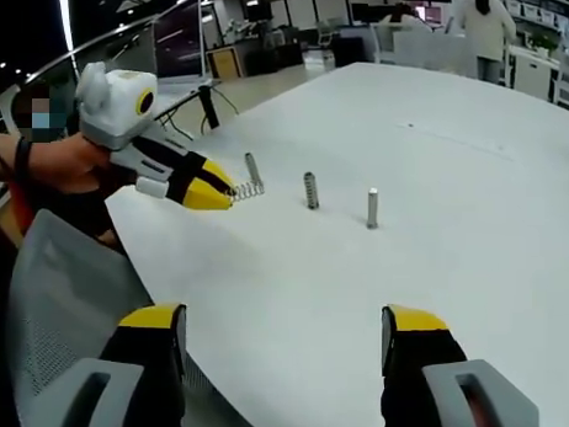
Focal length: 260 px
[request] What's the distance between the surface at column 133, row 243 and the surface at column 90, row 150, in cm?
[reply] I get 23.8 cm.
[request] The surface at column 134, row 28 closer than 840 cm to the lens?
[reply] yes
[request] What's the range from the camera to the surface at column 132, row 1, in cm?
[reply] 345.4 cm, roughly.
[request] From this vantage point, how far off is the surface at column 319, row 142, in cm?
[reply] The camera is 52.4 cm from the surface at column 319, row 142.
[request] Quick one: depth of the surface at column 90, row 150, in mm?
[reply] Roughly 199 mm from the viewpoint.
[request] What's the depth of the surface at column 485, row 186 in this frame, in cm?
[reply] Close to 33.0 cm.
